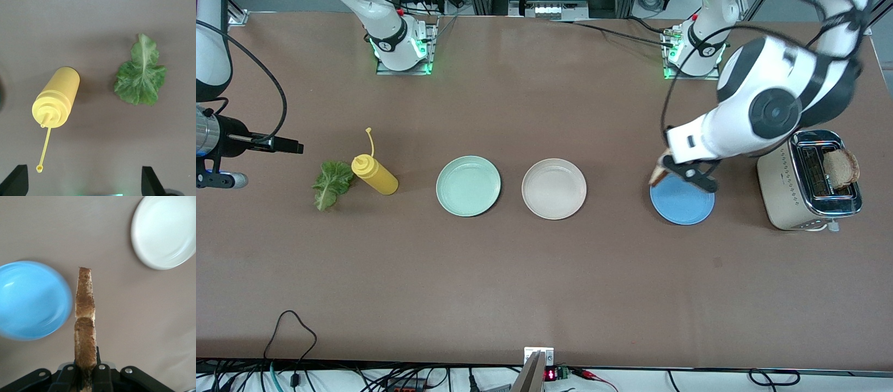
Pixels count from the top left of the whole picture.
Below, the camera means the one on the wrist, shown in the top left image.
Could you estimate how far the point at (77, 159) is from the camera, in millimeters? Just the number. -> 582
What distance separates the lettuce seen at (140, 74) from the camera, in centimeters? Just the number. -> 44.4
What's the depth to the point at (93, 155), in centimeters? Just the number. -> 57.3
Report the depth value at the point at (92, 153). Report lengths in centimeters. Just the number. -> 57.0
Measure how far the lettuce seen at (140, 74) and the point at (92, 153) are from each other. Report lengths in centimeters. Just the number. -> 27.6
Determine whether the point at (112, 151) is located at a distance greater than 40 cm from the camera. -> yes
